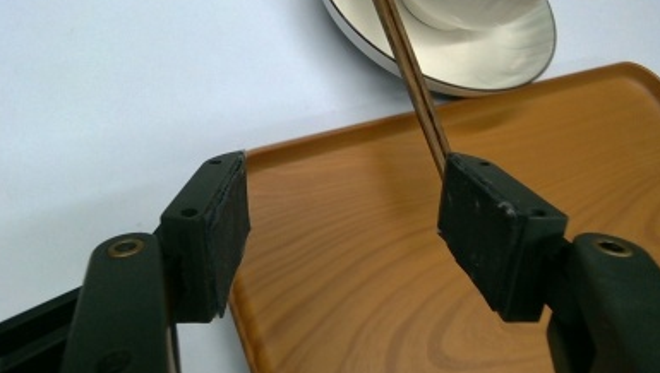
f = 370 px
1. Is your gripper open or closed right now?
It's open.
2. Distance from camera to the spot at x=76, y=19: does it exceed 40 centimetres? Yes or no?
no
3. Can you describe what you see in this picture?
My two dark gripper fingers are above a brown wood-grain tray on a pale surface, with a thin brown stick-like item and a white dish with a dark rim near the top.
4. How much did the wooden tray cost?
I can't tell from the photo.
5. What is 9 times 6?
It's 54.
